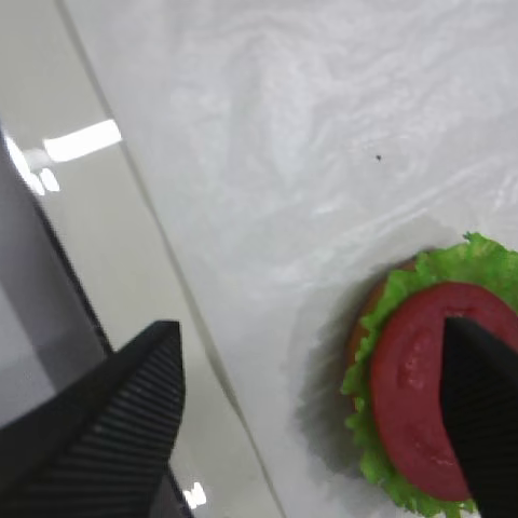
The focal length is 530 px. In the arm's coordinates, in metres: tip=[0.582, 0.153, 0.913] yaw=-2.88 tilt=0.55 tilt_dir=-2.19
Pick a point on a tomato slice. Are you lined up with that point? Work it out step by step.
Tomato slice: pixel (406, 360)
Going straight down, the gripper lands at: (213, 301)
Gap right in the image ≈ 0.067 m
Gap up in the image ≈ -0.024 m
Image right, in the arm's axes = (cos(yaw), sin(yaw)) = (cos(-2.88), sin(-2.88)) = (-0.966, -0.259)
Image up, in the arm's axes = (-sin(yaw), cos(yaw)) = (0.259, -0.966)
Move = gap right · image right + gap up · image up = 0.067 · (-0.966, -0.259) + (-0.024) · (0.259, -0.966) = (-0.071, 0.006) m
New position = tip + move = (0.582, 0.153) + (-0.071, 0.006) = (0.511, 0.159) m
Distance to move = √((-0.071)² + 0.006²) = 0.071 m
Lined up (within 0.02 m)? 0.071 ≥ 0.02, so no
